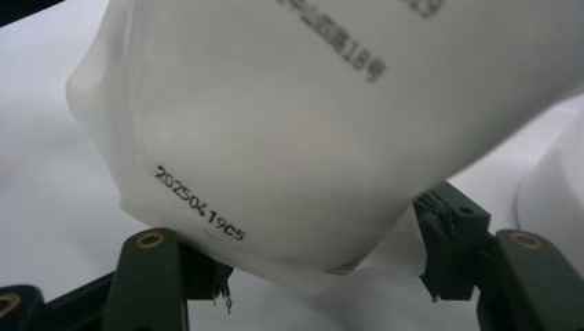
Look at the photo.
Depth of pixel 540,298 from the viewer? (Unit: cm) Format: JSON

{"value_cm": 5.0}

Judge whether pixel 46,242 lies more than 30cm away from the camera. Format: JSON

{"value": false}

What's the length of the vector from pixel 46,242 to pixel 255,279? (Unit: cm) Format: JSON

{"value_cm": 10.3}

Find the distance between pixel 433,221 and pixel 449,309. (Unit: cm) Format: JSON

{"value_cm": 5.2}

